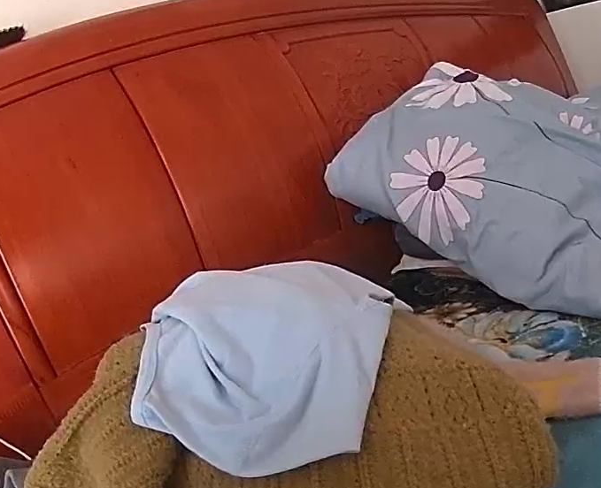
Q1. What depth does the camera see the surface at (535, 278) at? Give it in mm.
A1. 658 mm.

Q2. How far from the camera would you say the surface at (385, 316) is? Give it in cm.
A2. 37.4 cm.

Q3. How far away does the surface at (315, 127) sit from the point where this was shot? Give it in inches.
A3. 37.7 in.

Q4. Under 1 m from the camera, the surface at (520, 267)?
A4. Yes.

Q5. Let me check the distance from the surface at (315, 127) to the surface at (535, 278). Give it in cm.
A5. 47.1 cm.

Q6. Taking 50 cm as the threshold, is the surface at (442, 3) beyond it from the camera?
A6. Yes.

